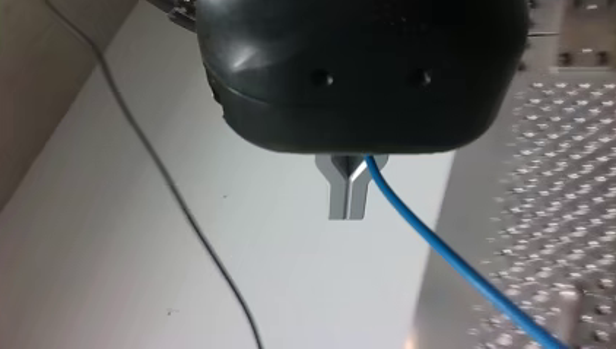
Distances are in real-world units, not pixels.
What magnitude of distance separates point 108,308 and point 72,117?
1.145m

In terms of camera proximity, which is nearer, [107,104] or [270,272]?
[270,272]

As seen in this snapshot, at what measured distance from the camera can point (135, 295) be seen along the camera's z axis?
58.07 inches

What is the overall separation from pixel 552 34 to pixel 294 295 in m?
0.954

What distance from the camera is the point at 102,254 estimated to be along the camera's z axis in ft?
5.392

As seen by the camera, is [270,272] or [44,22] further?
[44,22]

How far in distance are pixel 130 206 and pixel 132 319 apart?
45.9 centimetres

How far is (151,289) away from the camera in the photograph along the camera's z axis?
1.459 m

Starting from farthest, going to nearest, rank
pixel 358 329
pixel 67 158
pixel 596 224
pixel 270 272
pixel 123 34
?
pixel 123 34
pixel 67 158
pixel 270 272
pixel 358 329
pixel 596 224

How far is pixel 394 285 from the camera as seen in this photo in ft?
3.677

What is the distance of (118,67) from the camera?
2.278 m

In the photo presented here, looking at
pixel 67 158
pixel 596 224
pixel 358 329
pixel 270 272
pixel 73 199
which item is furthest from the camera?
pixel 67 158

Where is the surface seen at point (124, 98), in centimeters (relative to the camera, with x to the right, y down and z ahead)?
(-85.9, -35.5, 210.9)

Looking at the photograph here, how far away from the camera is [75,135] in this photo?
6.978 ft

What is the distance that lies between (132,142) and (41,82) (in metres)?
0.615

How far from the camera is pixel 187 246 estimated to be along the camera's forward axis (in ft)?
4.886

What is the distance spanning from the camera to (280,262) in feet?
4.285

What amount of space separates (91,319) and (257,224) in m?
0.669

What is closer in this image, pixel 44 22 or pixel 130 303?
pixel 130 303

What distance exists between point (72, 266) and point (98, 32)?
126.4cm

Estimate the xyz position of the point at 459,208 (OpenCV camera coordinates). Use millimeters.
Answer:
(139, 31, 407)

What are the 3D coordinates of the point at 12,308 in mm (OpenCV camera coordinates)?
(-1138, 517, 1705)

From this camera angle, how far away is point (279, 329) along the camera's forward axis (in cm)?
119.6
